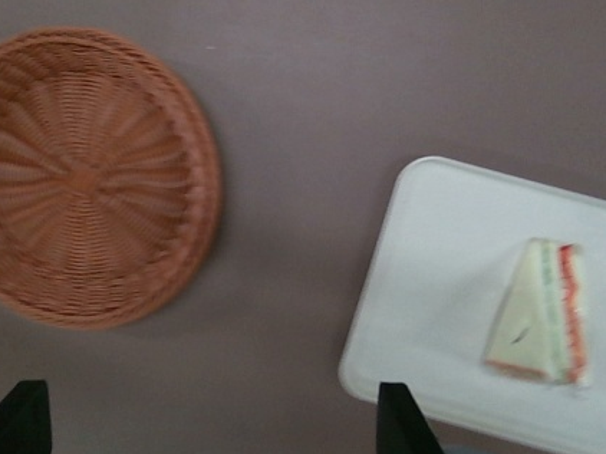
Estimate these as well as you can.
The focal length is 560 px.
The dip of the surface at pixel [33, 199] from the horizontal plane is 1°.
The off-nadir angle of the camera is 10°.
